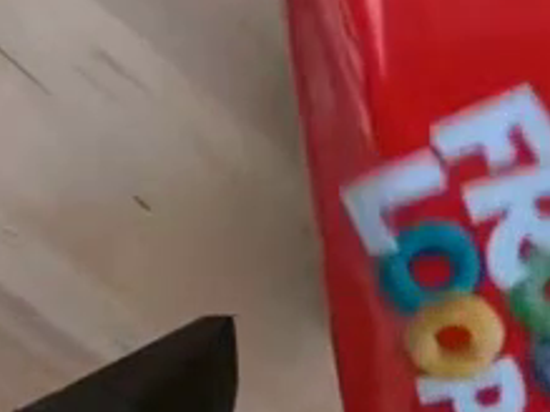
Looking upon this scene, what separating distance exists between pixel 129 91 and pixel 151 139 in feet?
0.036

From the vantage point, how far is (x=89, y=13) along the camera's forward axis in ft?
0.588

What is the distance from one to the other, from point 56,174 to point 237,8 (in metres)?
0.052

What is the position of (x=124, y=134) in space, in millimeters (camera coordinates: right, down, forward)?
(-31, -15, 181)

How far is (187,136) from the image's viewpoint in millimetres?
181

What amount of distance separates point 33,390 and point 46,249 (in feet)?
0.100

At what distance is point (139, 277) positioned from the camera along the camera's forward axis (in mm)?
184

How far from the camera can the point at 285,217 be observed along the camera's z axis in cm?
18.2

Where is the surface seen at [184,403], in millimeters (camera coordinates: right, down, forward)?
(-9, 21, 91)

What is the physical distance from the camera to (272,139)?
0.592 feet

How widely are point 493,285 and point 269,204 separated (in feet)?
0.413

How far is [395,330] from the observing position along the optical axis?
5.9cm

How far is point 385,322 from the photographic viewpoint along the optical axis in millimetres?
60

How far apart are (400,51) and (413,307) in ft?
0.061

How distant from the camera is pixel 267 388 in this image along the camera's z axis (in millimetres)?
186

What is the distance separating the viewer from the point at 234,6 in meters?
0.178

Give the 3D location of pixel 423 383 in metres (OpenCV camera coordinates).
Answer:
(0.011, 0.013, 0.059)
